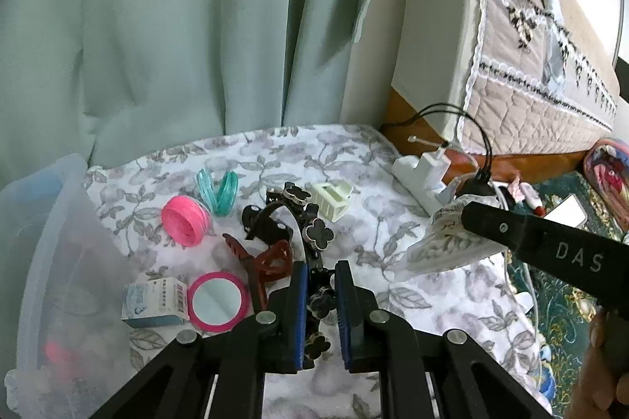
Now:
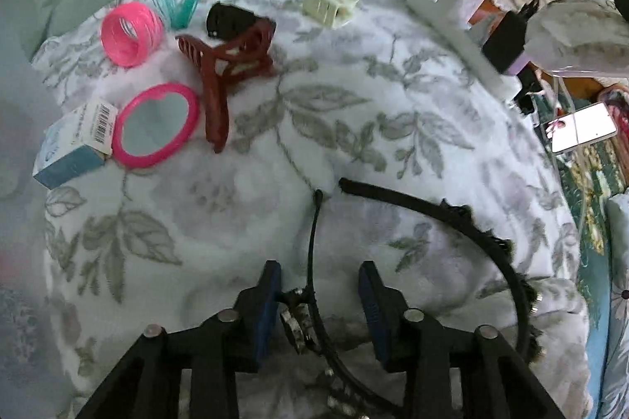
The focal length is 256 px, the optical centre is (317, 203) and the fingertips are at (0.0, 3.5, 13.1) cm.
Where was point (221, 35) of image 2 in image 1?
[254, 234]
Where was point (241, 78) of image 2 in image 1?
[274, 278]
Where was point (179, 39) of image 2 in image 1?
[226, 238]
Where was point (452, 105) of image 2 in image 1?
[419, 274]
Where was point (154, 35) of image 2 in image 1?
[204, 227]
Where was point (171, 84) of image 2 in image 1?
[224, 273]
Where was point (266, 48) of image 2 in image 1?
[288, 255]
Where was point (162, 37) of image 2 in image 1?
[209, 225]
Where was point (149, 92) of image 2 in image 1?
[208, 276]
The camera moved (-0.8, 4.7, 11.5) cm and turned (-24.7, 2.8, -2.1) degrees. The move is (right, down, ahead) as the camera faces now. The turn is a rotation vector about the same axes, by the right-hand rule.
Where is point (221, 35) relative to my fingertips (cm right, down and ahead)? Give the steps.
Same point in image 1: (254, 234)
Lens distortion: too large to triangulate
Depth: about 17.4 cm
Right of the camera: about -8.2 cm
Down from the camera: about -14.4 cm
From the fingertips = (right, down, depth) - fingertips = (-8.2, -14.4, 17.4) - (0.0, 3.5, 13.1) = (-8.2, -17.9, 4.3) cm
If I closed now, would that point be between the fingertips? no
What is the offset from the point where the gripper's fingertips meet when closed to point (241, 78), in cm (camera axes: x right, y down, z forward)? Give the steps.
Same point in image 1: (274, 278)
Lens distortion: too large to triangulate
Depth: about 15.5 cm
Right of the camera: about -5.2 cm
Down from the camera: about -8.6 cm
From the fingertips = (right, down, depth) - fingertips = (-5.2, -8.6, 15.5) - (0.0, 3.5, 13.1) = (-5.2, -12.1, 2.4) cm
If I closed now, would that point be between the fingertips? no
